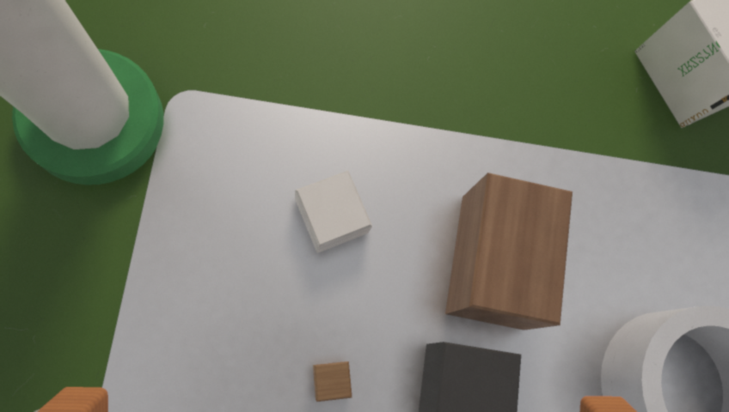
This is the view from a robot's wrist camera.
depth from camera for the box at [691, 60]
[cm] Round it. 42 cm
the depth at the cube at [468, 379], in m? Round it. 0.34 m
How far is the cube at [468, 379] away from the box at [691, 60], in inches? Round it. 11 in
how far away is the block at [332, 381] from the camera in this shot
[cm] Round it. 35 cm
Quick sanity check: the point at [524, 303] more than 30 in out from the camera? No
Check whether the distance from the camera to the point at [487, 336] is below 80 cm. Yes
